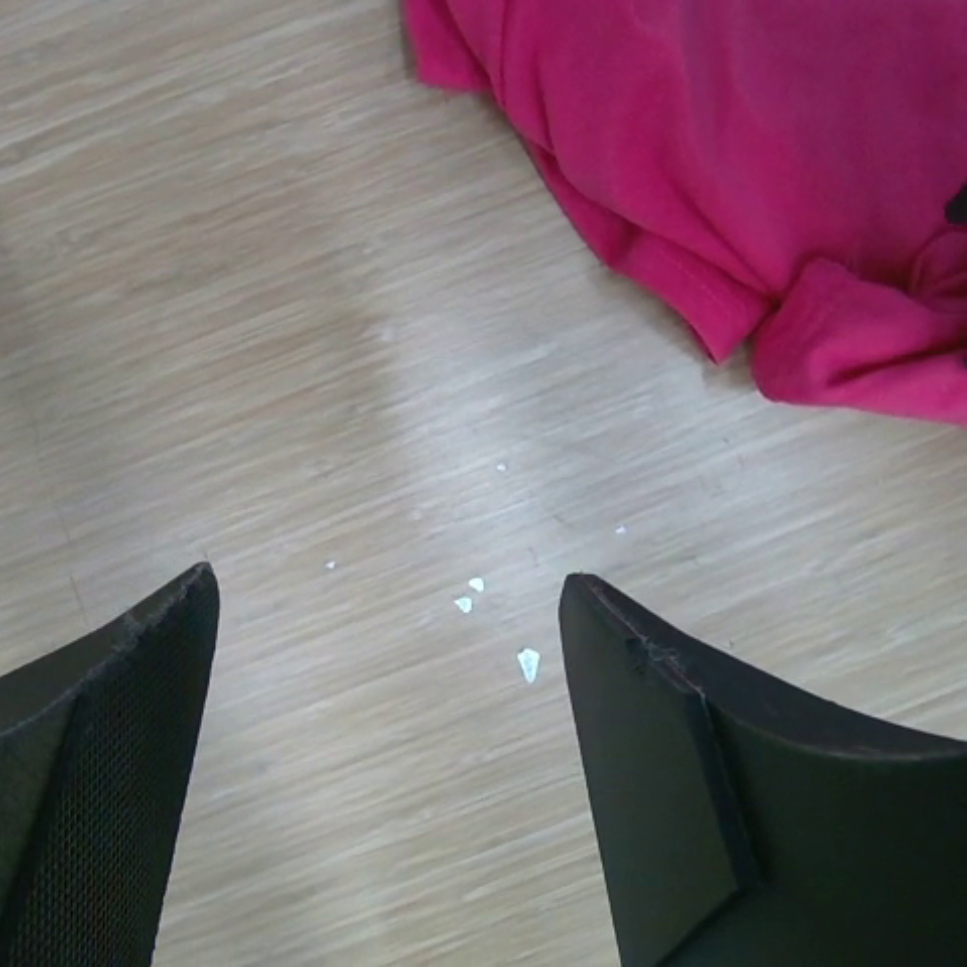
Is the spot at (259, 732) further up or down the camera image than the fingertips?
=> Down
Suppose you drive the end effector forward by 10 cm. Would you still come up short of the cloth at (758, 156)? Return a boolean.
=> True
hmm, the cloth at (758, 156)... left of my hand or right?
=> right
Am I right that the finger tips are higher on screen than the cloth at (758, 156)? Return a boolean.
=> False
